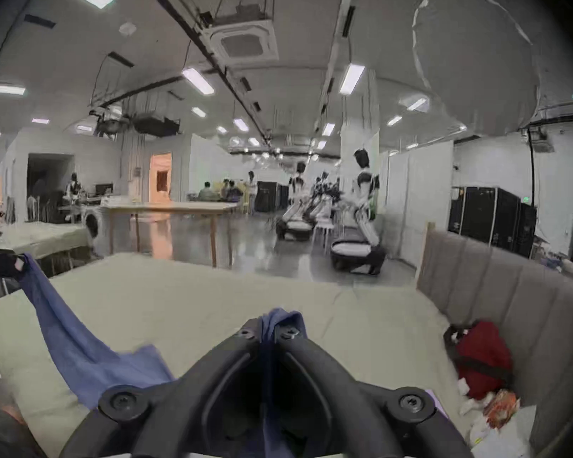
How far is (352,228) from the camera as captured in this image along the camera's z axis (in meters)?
5.06

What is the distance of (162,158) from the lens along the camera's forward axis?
6.51m

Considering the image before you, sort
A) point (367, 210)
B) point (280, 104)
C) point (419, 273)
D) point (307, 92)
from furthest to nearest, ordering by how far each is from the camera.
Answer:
1. point (280, 104)
2. point (307, 92)
3. point (367, 210)
4. point (419, 273)

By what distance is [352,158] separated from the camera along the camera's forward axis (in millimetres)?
5553

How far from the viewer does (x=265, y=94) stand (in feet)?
22.96

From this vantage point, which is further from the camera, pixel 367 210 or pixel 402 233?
pixel 402 233

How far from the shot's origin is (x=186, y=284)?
0.88m

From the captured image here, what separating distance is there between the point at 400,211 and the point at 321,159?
5.89 metres

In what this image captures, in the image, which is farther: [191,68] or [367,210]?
[191,68]

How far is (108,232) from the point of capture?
1991 mm

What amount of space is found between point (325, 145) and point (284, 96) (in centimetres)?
271.2

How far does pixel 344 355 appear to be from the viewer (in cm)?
51.1

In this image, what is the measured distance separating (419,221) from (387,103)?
19.494 feet

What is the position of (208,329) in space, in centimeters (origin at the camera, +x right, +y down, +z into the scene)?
(-25.3, 33.4, 57.8)

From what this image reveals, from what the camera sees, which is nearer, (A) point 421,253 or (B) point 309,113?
(A) point 421,253

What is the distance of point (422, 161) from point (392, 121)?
19.429 ft

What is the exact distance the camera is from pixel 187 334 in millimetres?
527

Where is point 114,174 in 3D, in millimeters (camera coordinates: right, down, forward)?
(-6523, -2192, 5609)

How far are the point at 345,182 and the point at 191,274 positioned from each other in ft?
17.98

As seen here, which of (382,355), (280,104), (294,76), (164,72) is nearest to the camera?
(382,355)

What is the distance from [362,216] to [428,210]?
1.01 meters

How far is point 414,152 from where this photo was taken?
261.5 centimetres

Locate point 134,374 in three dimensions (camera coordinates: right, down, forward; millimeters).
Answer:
(-368, 361, 307)
